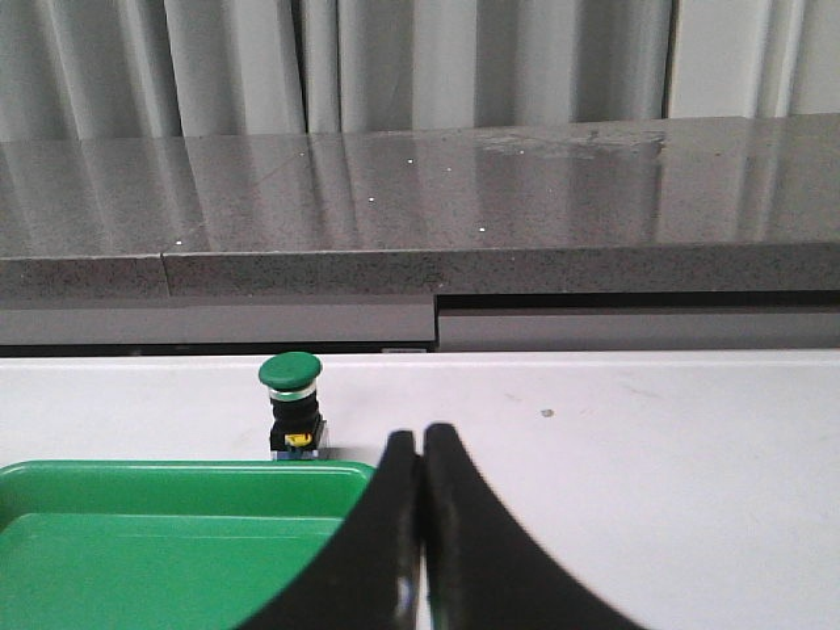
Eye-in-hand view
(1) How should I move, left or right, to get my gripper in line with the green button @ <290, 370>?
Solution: Left.
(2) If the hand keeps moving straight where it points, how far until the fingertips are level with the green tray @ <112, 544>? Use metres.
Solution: 0.201 metres.
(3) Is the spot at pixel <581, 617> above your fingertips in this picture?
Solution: No.
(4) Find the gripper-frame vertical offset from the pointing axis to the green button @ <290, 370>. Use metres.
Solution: 0.108 metres down.
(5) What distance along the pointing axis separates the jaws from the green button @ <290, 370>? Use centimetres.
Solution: 25.6 centimetres.
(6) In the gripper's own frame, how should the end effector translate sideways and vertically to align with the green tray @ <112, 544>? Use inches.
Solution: 7.0 inches to the left, 7.5 inches down.
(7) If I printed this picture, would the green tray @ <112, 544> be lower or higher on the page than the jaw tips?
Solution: Lower.
